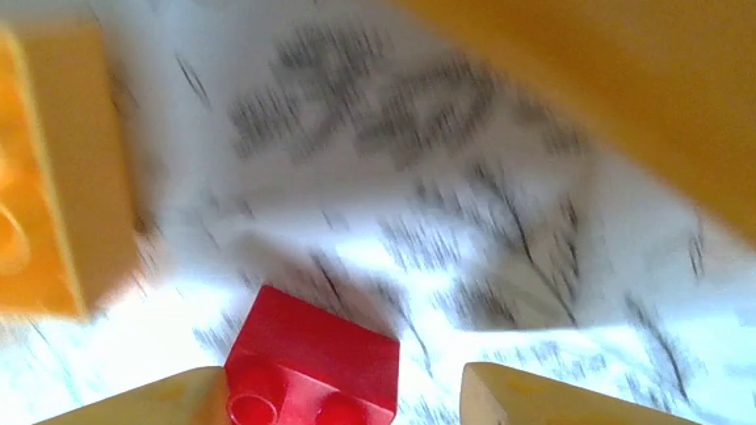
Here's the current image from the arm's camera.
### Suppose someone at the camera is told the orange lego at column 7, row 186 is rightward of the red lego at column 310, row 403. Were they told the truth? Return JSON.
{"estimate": "no"}

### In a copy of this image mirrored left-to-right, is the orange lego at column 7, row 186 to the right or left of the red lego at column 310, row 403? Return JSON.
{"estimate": "right"}

